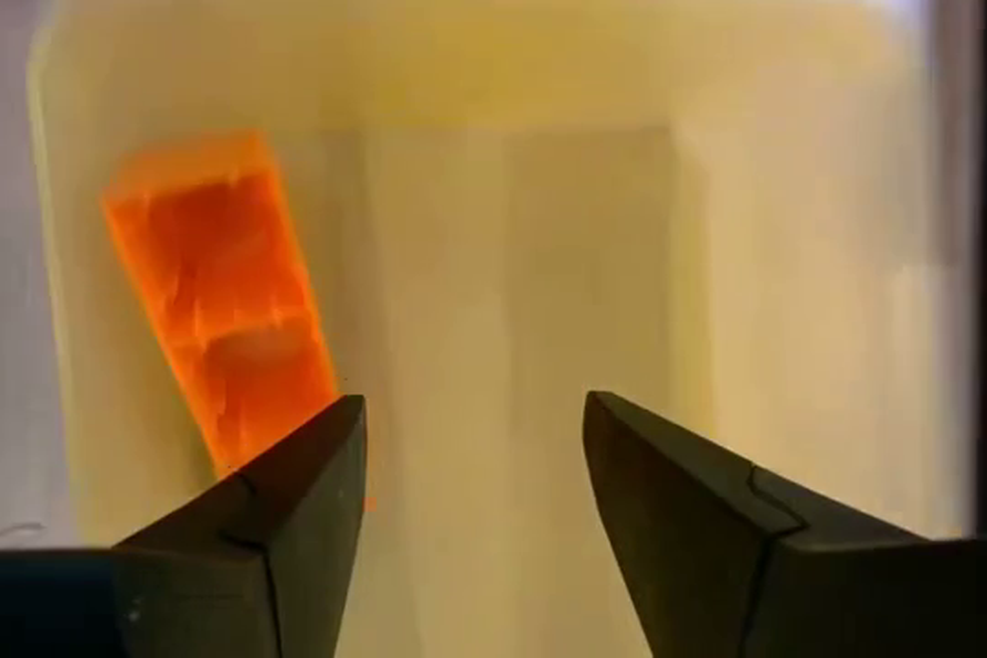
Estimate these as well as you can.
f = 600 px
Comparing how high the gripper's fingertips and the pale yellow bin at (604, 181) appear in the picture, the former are lower.
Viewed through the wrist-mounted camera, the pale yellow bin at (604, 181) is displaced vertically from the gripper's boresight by 0.032 metres up.
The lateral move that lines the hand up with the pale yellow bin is 0.045 metres right.
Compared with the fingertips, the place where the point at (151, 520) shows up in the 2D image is lower.
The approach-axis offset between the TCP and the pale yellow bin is 0.104 metres.
